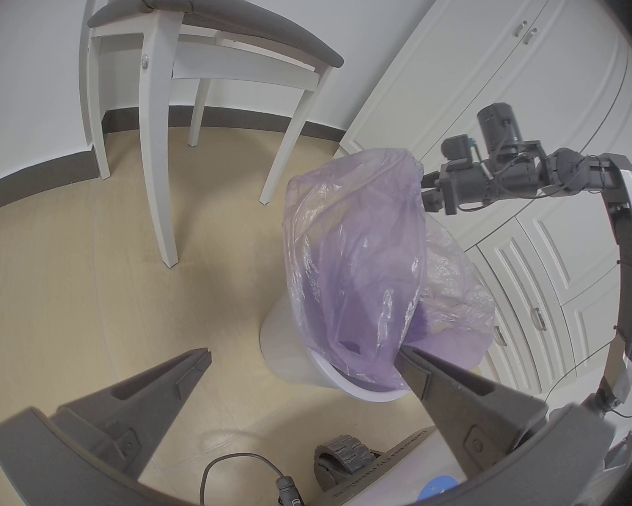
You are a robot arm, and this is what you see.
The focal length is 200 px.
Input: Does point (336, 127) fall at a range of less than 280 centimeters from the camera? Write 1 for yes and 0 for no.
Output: 1
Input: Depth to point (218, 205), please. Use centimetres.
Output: From the lens, point (218, 205) is about 49.7 centimeters away.
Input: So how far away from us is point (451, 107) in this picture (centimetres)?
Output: The distance from the camera to point (451, 107) is 56.4 centimeters.
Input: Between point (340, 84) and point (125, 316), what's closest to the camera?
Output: Out of point (340, 84) and point (125, 316), closest to the camera is point (125, 316).
